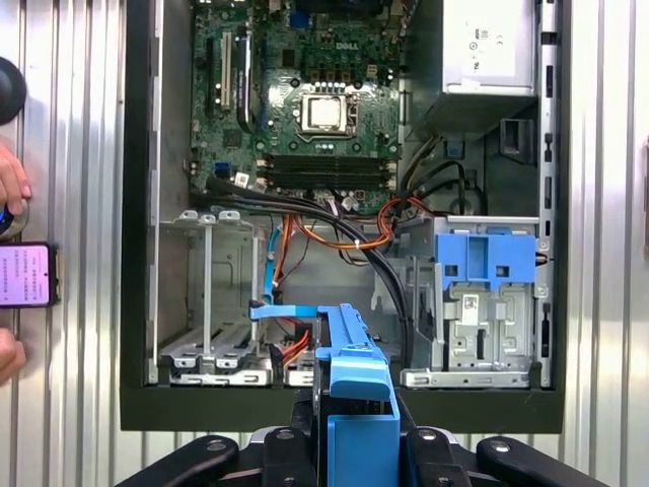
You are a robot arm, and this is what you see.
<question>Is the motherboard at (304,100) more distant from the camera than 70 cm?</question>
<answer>Nope</answer>
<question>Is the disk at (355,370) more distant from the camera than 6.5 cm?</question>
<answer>Yep</answer>
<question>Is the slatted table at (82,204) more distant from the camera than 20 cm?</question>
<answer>Yep</answer>
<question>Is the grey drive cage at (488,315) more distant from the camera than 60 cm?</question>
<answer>Nope</answer>
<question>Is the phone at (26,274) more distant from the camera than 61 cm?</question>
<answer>Nope</answer>
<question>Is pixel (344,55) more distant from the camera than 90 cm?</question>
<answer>Nope</answer>
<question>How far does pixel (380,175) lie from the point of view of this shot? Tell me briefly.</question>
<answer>Estimated at 46.9 cm.</answer>
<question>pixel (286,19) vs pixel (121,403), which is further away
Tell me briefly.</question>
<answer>Farther: pixel (286,19)</answer>
